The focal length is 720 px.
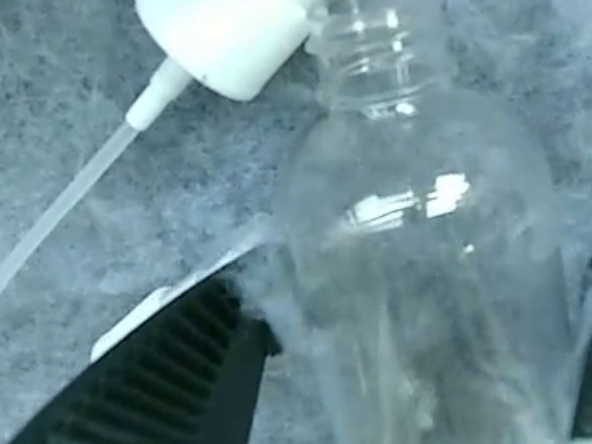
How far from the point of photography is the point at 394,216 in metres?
0.11

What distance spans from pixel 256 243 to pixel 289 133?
0.02 metres

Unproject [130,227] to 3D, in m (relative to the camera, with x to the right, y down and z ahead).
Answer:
(-0.031, 0.001, 0.135)

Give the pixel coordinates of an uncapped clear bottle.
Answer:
(409, 174)

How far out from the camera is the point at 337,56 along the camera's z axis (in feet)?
0.35

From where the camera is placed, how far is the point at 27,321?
0.15 meters

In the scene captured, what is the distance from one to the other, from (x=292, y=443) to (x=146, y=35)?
0.09m

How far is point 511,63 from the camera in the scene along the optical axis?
11.1 cm

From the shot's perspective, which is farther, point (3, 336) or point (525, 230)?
point (3, 336)

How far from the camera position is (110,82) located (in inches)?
4.72

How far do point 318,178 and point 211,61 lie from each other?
2.8 cm

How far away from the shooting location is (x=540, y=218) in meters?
0.12

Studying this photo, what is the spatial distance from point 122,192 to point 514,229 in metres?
0.07

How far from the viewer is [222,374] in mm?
104

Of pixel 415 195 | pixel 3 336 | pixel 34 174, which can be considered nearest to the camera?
pixel 415 195

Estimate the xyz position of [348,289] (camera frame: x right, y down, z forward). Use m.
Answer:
(0.008, 0.011, 0.115)

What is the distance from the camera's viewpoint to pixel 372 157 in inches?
4.30

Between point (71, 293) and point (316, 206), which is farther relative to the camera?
point (71, 293)
